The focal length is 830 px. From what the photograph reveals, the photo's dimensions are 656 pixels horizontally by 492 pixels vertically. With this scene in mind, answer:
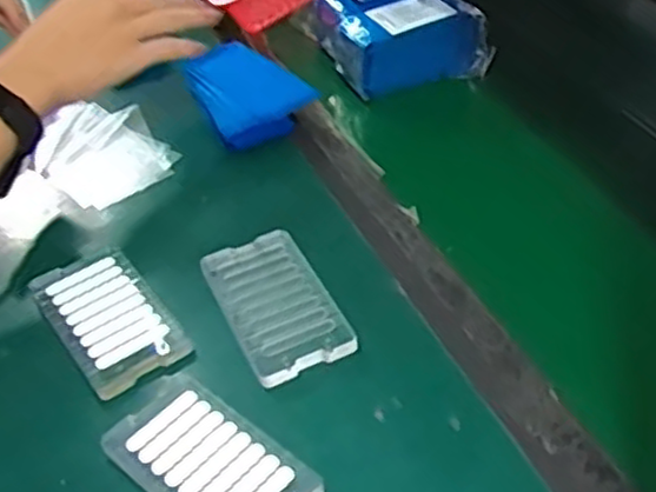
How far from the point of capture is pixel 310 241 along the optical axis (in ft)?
2.072

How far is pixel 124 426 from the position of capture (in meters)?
0.505

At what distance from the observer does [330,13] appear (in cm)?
77.6

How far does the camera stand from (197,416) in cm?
50.2

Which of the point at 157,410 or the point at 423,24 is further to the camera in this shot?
the point at 423,24

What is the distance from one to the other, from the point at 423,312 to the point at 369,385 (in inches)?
2.72

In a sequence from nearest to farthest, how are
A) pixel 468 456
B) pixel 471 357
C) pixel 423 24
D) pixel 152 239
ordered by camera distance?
1. pixel 468 456
2. pixel 471 357
3. pixel 152 239
4. pixel 423 24

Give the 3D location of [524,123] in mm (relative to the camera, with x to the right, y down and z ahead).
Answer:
(180, -112, 751)

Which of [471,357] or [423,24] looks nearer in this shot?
[471,357]

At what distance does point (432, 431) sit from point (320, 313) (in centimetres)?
11.4

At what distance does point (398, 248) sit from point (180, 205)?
183 millimetres

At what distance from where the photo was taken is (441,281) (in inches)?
23.03

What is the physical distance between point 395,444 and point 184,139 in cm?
41.0

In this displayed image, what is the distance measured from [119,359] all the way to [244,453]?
0.390 feet

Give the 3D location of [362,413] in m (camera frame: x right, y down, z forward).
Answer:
(0.021, 0.104, 0.510)

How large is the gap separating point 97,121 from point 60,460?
350 mm

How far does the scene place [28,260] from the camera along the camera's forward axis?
62.6cm

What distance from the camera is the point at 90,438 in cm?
50.3

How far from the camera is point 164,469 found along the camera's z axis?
0.480m

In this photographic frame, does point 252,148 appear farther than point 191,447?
Yes

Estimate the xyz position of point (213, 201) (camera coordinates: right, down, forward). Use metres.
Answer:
(-0.091, -0.035, 0.663)

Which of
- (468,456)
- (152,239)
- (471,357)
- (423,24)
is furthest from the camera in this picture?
(423,24)

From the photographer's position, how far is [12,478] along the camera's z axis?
504 millimetres
